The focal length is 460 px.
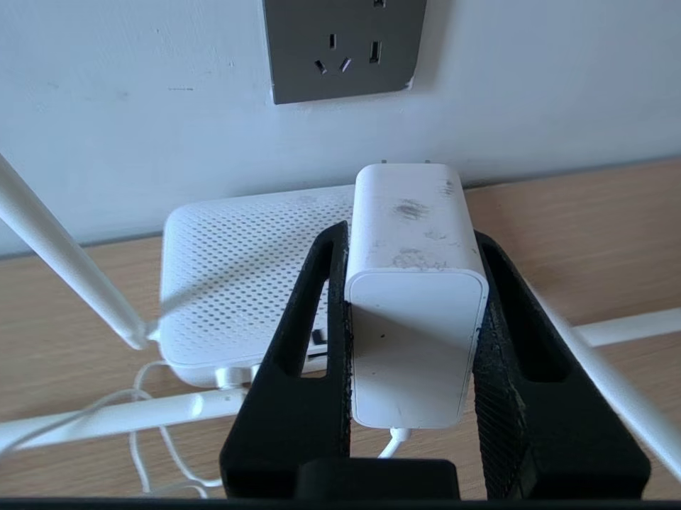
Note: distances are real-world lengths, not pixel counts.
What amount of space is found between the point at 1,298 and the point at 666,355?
445 millimetres

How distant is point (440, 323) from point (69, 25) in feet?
0.756

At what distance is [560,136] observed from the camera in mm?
363

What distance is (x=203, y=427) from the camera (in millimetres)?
282

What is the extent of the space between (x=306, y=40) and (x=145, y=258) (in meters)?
0.185

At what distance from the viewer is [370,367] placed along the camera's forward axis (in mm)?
111

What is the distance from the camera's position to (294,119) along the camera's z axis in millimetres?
295

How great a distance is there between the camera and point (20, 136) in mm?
265

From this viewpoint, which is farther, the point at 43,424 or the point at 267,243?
the point at 267,243

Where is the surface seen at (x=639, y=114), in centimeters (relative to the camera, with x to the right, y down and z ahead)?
(24.5, -11.5, 36.4)

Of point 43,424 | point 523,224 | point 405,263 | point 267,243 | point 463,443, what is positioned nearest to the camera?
point 405,263

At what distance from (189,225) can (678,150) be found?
0.438 metres

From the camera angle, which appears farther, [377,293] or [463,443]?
[463,443]

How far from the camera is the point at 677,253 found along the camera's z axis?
1.128 ft

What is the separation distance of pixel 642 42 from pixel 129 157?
349mm

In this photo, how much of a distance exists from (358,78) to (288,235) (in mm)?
106

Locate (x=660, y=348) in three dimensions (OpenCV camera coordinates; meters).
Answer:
(0.217, 0.064, 0.297)

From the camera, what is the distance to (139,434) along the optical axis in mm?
281

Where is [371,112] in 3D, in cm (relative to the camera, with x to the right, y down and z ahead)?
(2.1, -9.3, 30.4)

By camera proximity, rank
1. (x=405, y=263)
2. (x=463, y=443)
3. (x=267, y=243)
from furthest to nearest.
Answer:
1. (x=267, y=243)
2. (x=463, y=443)
3. (x=405, y=263)

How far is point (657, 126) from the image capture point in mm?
381

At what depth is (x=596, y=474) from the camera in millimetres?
63

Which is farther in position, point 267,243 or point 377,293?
point 267,243
